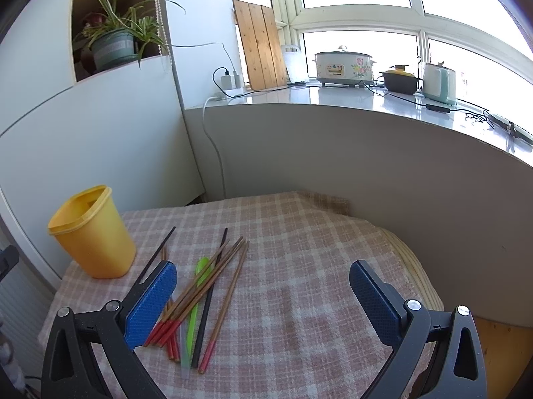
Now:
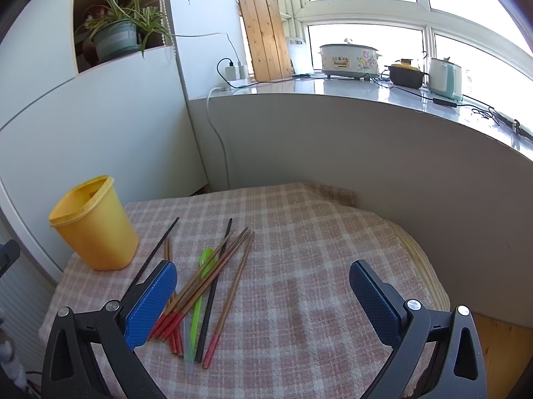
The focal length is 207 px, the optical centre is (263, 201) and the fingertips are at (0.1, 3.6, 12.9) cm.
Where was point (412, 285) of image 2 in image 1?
[405, 291]
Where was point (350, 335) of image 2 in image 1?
[343, 341]
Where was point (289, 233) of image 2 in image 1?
[283, 242]
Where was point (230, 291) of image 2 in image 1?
[226, 298]
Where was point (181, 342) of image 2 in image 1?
[178, 348]
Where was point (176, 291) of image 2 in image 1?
[173, 298]
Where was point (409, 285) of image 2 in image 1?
[402, 291]
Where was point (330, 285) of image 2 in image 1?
[323, 292]
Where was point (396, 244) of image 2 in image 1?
[389, 251]
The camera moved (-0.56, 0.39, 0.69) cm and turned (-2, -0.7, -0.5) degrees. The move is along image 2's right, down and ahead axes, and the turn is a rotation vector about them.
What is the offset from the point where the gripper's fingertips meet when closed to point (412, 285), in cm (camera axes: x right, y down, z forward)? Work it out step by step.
Same point in image 1: (405, 291)
Lens distortion: too large to triangulate
Depth by eye: about 19.9 cm
Right of the camera: about 19.2 cm
Down from the camera: about 10.8 cm
From the fingertips = (right, down, depth) - fingertips = (19.2, 10.8, 19.9) - (0.1, 3.6, 12.9) = (19.1, 7.2, 7.0) cm
Would the fingertips close on that exact spot? no
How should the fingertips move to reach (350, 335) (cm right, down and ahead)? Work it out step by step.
Same point in image 1: (343, 341)
Lens distortion: too large to triangulate
Depth by eye: about 18.1 cm
Right of the camera: about 9.7 cm
Down from the camera: about 15.0 cm
From the fingertips = (right, down, depth) - fingertips = (9.7, 15.0, 18.1) - (0.1, 3.6, 12.9) = (9.6, 11.4, 5.2) cm
Would the fingertips close on that exact spot? no
